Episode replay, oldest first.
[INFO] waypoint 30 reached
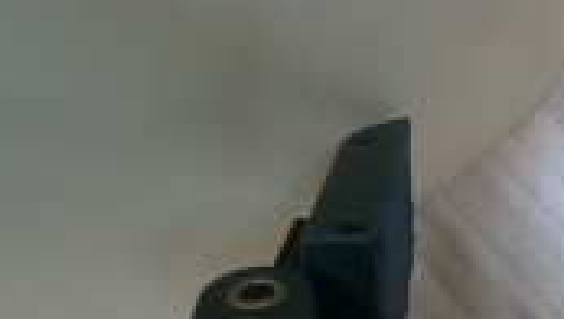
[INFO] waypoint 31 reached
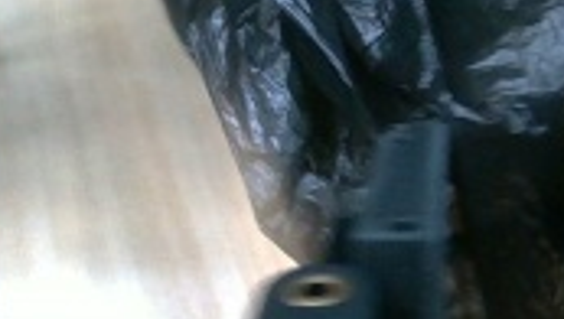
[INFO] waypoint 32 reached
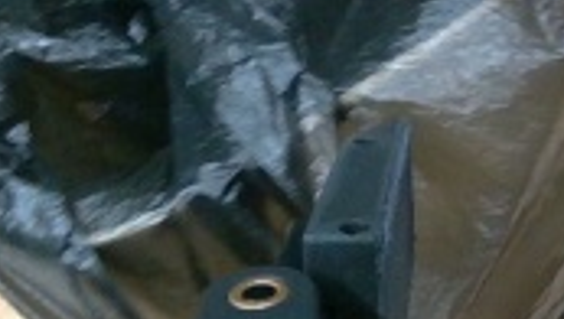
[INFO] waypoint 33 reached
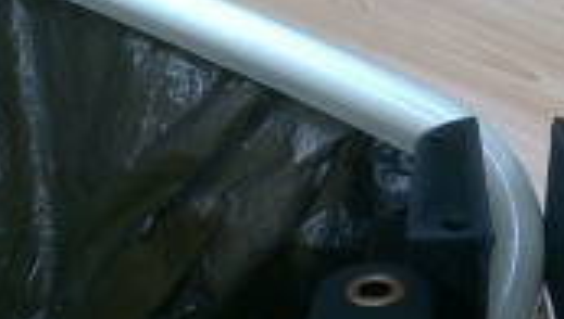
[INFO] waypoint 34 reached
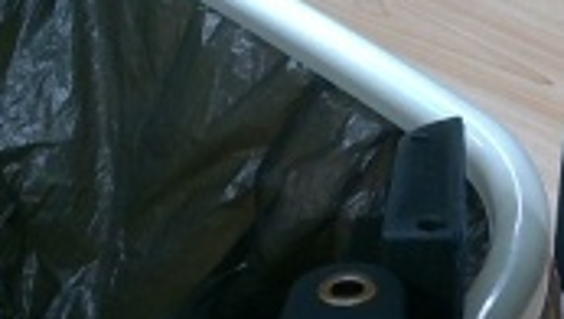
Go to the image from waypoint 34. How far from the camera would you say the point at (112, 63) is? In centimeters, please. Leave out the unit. 17.9
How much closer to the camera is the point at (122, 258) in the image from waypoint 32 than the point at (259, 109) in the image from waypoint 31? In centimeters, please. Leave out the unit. 2.0
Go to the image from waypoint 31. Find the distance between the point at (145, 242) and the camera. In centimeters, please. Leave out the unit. 30.7
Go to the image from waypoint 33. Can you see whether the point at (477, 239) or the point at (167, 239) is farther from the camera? point at (167, 239)
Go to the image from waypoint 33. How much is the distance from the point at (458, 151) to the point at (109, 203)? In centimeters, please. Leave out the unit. 8.7
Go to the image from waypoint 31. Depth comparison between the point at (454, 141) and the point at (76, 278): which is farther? point at (76, 278)
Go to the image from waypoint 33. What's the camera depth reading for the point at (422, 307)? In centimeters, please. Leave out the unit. 6.9
